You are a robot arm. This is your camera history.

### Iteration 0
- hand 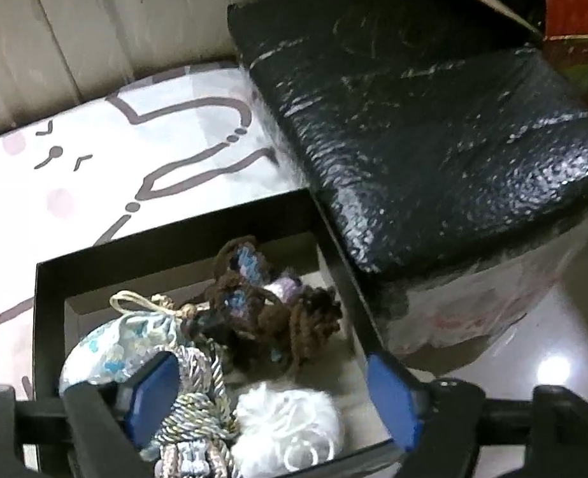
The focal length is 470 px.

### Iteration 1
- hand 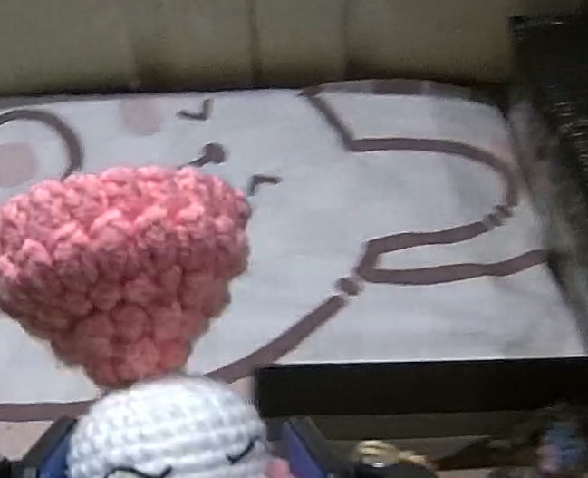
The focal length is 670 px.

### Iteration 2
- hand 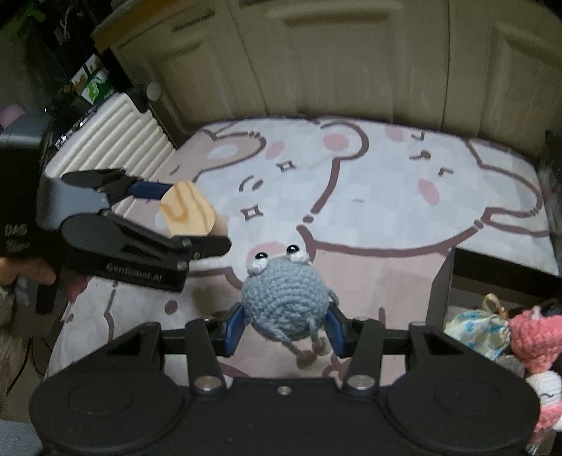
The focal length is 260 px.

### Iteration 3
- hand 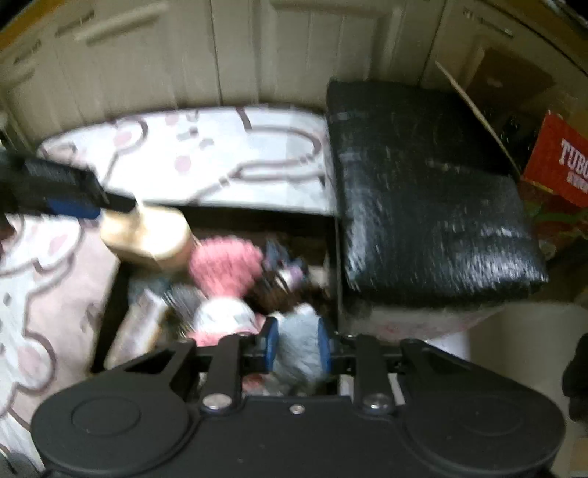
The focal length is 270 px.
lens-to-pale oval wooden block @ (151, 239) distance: 19.1 cm
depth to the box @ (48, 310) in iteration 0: 28.5 cm
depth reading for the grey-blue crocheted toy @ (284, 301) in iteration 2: 11.4 cm
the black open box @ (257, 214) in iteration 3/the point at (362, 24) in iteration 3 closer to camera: the black open box @ (257, 214) in iteration 3
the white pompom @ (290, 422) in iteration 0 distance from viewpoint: 23.7 cm
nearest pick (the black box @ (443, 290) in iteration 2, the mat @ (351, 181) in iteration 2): the black box
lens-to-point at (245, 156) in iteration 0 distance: 43.4 cm
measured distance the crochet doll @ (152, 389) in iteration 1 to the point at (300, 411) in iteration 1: 19.2 cm
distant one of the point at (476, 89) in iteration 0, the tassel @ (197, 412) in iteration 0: the point at (476, 89) in iteration 0
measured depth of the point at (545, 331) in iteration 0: 48.5 cm
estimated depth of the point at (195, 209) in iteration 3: 25.4 cm
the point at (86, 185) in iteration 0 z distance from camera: 42.8 cm
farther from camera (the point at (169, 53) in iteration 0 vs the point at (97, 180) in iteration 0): the point at (169, 53) in iteration 0
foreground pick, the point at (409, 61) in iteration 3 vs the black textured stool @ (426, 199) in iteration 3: the black textured stool @ (426, 199) in iteration 3
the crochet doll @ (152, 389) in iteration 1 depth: 11.9 cm
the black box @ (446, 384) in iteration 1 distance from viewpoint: 29.7 cm
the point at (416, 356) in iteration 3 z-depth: 7.7 cm
